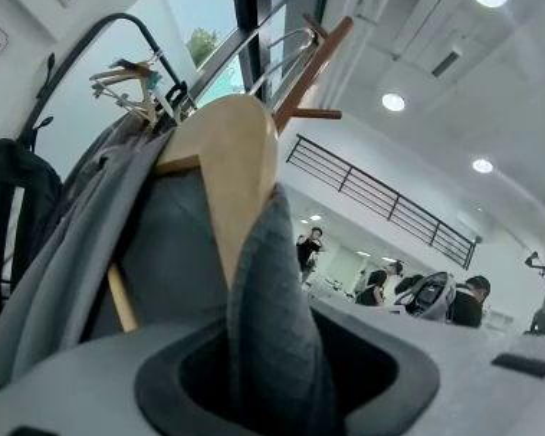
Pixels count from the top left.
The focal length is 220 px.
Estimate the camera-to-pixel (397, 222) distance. 16.6 feet.
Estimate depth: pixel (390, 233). 16.6 feet.
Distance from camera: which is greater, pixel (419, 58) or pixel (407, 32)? Pixel (419, 58).
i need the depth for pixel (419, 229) 16.4 feet.
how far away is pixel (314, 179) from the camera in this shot 17.1 feet.
